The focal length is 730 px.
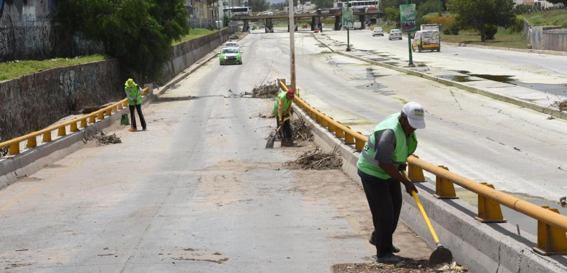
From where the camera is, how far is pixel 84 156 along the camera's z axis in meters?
18.0

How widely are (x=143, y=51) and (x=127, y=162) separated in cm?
2202

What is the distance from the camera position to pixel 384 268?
23.8 ft

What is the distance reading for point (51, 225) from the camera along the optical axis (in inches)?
383

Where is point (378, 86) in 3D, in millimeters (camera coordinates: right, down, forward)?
(4979, -2621, 37969)

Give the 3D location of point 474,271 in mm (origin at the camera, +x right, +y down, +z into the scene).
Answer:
(1785, 1268, 6797)

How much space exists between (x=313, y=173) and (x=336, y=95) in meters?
21.3

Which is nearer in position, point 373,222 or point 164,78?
point 373,222

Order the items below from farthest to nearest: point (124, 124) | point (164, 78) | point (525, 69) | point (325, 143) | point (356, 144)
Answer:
point (164, 78) → point (525, 69) → point (124, 124) → point (325, 143) → point (356, 144)

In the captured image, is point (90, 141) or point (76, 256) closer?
point (76, 256)

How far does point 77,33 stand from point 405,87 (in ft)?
54.9

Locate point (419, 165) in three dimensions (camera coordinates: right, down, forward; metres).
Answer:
(1.69, 0.36, 9.04)

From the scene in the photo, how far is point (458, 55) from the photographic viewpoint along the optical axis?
58406 millimetres

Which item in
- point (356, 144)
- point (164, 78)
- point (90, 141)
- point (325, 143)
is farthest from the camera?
point (164, 78)

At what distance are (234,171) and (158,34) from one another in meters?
24.4

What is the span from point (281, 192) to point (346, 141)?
9.24ft

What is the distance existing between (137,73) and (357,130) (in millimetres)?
20642

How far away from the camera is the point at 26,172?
48.6 feet

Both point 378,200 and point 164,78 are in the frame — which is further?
point 164,78

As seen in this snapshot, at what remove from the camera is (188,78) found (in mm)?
52156

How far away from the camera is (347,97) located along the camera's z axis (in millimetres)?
33500

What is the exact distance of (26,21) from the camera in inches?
1206

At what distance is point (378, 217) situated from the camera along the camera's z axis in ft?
24.1
